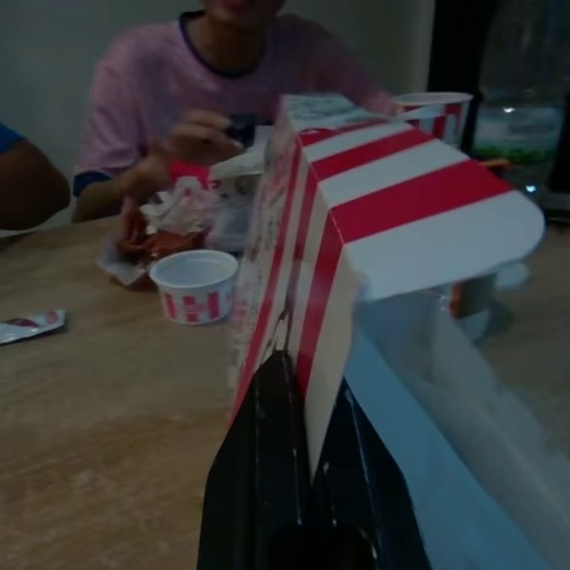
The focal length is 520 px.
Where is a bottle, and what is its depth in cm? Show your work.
Position in the image: (535, 41)
Endpoints: (481, 85), (567, 102)
Size in the image = sqrt((567 - 481)^2 + (102 - 85)^2) = 88 px
Physical size: about 8.4 cm
Depth = focal length * physical size / size in the image = 520 * 8.4 / 88 = 49.6 cm
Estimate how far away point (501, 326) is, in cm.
38.9
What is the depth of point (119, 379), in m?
0.351
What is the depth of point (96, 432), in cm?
30.6
